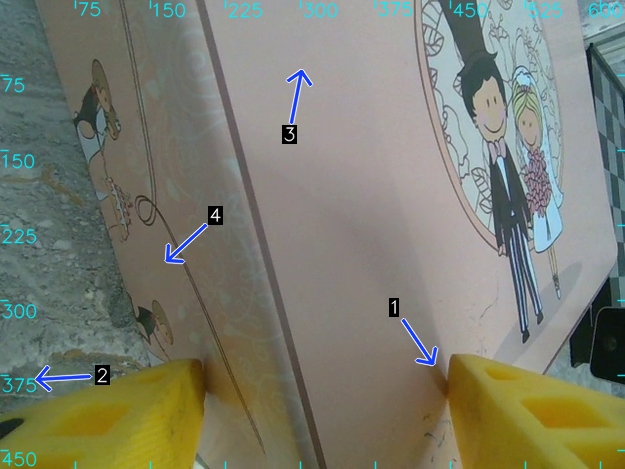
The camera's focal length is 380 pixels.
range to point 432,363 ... 3.5 in.
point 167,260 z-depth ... 3.4 in.
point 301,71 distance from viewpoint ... 2.7 in.
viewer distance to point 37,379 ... 4.2 in.
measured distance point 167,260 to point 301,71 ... 2.0 in.
